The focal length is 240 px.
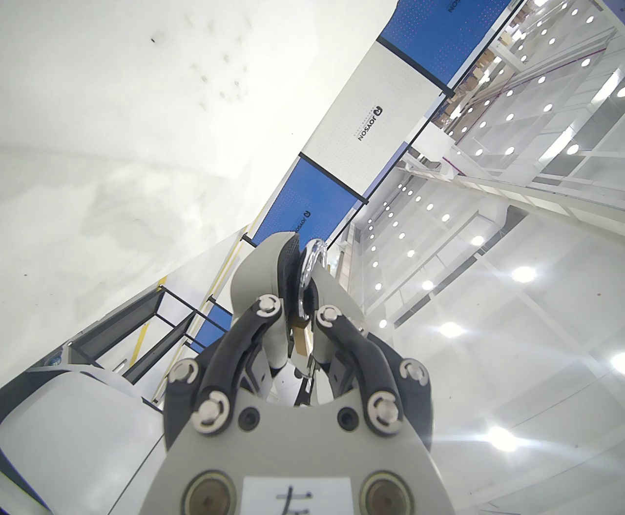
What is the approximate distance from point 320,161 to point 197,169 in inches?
115.18

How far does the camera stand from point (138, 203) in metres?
0.21

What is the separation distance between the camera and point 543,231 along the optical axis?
705.1 centimetres

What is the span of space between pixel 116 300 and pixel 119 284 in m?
0.04

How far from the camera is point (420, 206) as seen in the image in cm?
1125.4

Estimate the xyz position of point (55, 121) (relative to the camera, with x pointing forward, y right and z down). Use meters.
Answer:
(0.104, -0.123, -0.067)

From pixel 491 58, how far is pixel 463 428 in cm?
1476.1

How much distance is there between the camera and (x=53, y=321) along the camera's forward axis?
207mm

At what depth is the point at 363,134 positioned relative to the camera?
269.4 centimetres

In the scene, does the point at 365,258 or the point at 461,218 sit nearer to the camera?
the point at 461,218

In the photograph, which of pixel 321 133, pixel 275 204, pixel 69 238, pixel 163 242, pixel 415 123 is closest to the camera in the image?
pixel 69 238

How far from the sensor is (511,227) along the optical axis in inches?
321.80

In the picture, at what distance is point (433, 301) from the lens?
29.659ft

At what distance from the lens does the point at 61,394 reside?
31.9cm

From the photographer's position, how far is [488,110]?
33.853 feet

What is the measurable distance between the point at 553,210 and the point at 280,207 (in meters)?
8.47

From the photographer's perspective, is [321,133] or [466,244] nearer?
[321,133]

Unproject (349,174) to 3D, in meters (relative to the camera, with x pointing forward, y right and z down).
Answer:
(2.915, 0.568, -1.037)

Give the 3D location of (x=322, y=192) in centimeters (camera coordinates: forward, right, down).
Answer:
(307.4, 25.0, -85.8)

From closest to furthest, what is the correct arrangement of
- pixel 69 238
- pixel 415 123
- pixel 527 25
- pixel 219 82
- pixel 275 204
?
pixel 69 238
pixel 219 82
pixel 415 123
pixel 275 204
pixel 527 25

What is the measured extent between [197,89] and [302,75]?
0.19 metres

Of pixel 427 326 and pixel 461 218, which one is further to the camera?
pixel 461 218

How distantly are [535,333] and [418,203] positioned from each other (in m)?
7.22
